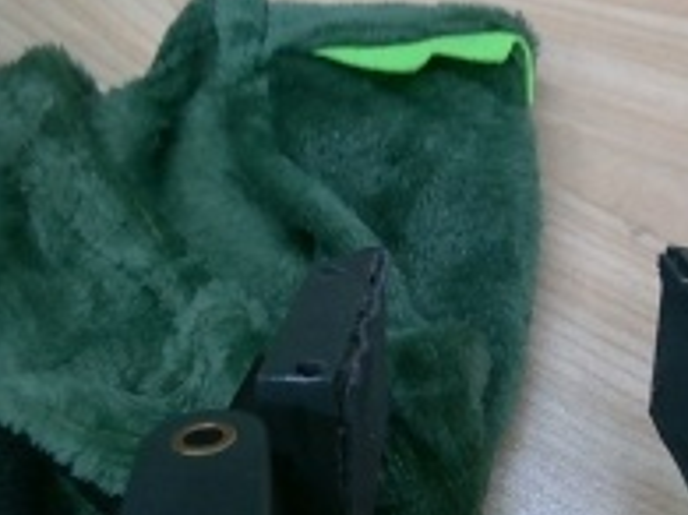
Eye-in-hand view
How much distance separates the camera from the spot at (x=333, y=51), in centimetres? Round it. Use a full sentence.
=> The distance from the camera to the spot at (x=333, y=51) is 15 cm.
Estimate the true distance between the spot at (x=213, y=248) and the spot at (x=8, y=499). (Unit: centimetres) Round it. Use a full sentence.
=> distance from the spot at (x=213, y=248) to the spot at (x=8, y=499) is roughly 7 cm
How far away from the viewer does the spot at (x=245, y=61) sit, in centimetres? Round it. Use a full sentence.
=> The image puts the spot at (x=245, y=61) at a depth of 16 cm.
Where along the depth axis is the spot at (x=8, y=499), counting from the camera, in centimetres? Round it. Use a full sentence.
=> The camera is separated from the spot at (x=8, y=499) by 10 cm.
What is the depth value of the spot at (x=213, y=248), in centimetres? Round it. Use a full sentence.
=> The spot at (x=213, y=248) appears at a camera distance of 15 cm.
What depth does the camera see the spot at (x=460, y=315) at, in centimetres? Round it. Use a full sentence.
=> The distance from the camera to the spot at (x=460, y=315) is 13 cm.
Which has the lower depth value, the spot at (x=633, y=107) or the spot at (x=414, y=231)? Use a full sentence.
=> The spot at (x=633, y=107) and the spot at (x=414, y=231) differ in depth, and the closer of them is the spot at (x=414, y=231).
